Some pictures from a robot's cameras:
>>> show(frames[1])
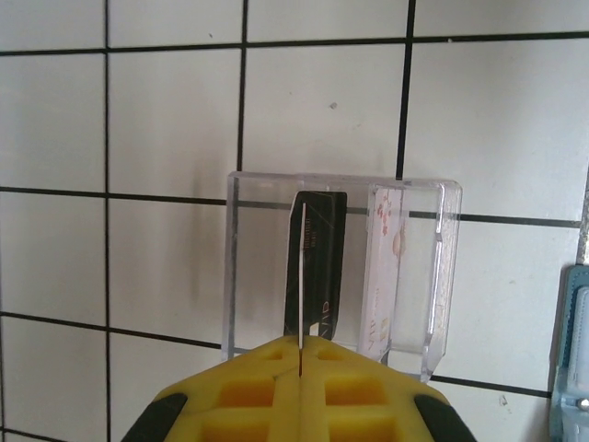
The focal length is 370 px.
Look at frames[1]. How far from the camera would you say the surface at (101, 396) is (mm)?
276

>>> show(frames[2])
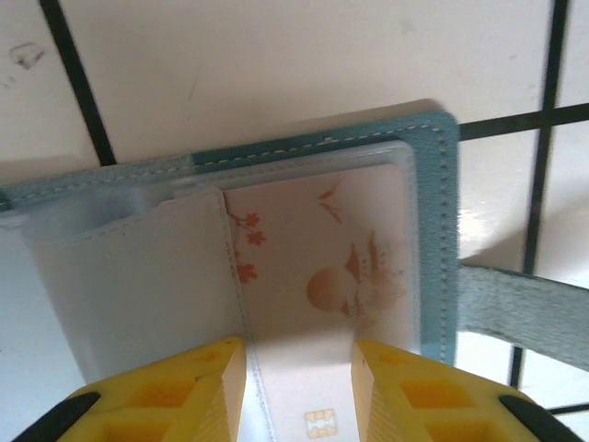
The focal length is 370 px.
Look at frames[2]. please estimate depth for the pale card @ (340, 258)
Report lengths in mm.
87

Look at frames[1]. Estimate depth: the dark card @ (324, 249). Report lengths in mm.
187

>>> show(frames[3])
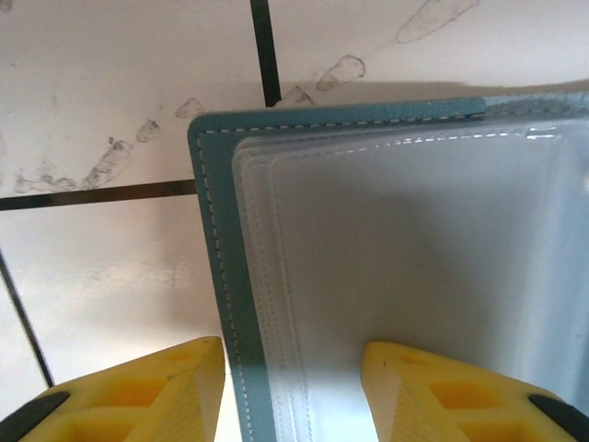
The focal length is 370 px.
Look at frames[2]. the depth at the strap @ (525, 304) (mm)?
93

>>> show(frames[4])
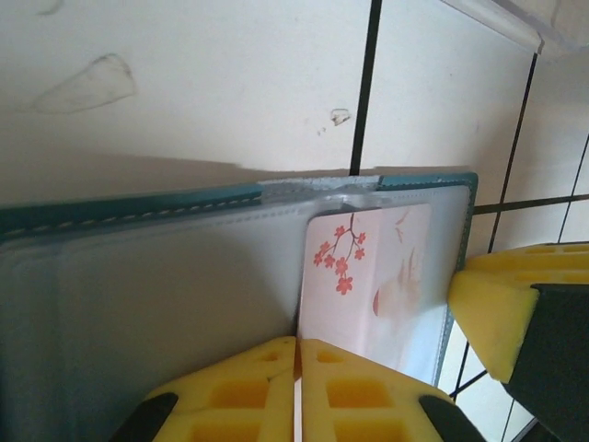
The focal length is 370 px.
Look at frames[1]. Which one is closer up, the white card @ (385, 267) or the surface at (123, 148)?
white card @ (385, 267)

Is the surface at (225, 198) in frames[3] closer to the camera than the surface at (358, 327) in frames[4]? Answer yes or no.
Yes.

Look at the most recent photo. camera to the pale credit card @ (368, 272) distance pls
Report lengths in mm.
113

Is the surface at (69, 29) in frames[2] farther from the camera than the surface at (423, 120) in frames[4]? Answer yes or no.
No.

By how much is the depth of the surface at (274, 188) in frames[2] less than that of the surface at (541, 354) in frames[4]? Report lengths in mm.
27

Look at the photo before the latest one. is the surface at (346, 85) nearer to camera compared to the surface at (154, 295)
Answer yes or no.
Yes.

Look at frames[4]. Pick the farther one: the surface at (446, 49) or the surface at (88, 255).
surface at (446, 49)

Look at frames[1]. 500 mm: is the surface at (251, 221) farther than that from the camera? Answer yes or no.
No.

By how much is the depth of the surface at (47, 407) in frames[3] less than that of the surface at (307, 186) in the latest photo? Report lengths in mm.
34

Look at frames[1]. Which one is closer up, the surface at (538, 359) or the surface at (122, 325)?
surface at (538, 359)

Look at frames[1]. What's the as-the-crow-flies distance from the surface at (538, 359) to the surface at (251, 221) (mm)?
189

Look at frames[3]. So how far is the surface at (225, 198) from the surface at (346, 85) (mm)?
35

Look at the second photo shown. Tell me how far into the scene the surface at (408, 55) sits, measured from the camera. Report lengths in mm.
76

